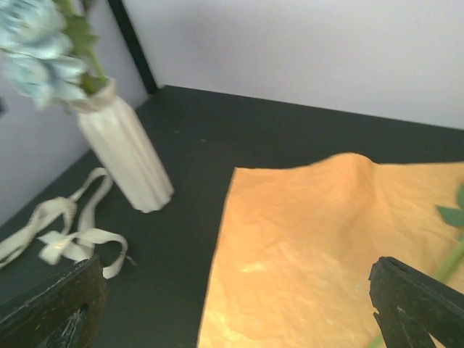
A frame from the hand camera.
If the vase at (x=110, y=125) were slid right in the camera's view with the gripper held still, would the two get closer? Yes.
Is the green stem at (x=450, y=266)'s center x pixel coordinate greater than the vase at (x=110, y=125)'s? Yes.
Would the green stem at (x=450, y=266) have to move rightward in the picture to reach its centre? No.
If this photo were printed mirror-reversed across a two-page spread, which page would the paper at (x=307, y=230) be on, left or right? Left.
